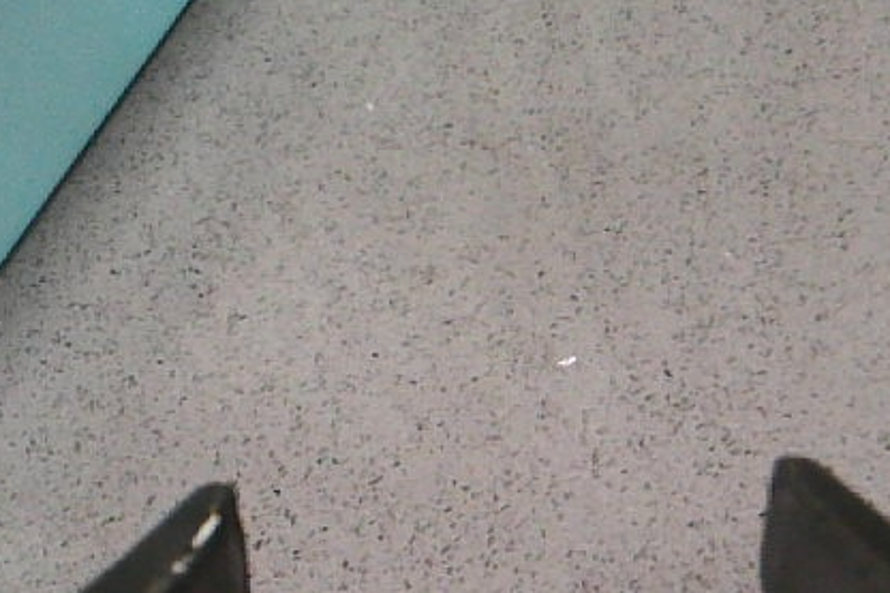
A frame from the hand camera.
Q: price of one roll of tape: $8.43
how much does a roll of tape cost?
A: $8.43
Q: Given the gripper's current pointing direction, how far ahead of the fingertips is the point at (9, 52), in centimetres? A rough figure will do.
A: roughly 32 cm
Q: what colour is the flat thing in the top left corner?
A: teal or light blue
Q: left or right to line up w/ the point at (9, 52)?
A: left
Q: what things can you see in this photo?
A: there's a speckled surface, a flat area in the top left corner, a tiny bright fleck, and two dark gripper fingers at the bottom.
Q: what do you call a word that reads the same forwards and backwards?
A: a word that reads the same both ways is called a palindrome.
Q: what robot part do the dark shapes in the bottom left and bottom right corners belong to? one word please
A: gripper
